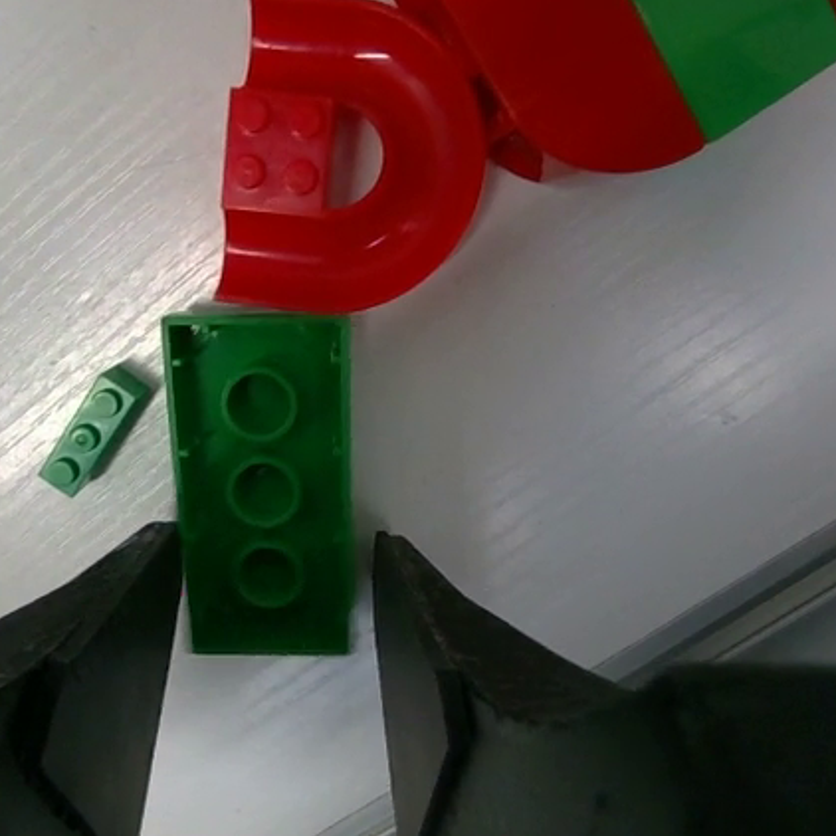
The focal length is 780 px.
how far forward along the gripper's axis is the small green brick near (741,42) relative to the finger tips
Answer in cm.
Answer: 2.0 centimeters
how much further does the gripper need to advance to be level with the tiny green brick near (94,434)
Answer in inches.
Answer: 0.5 inches
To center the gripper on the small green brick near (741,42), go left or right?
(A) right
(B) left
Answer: A
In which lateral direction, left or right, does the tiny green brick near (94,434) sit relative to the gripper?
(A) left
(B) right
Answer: A
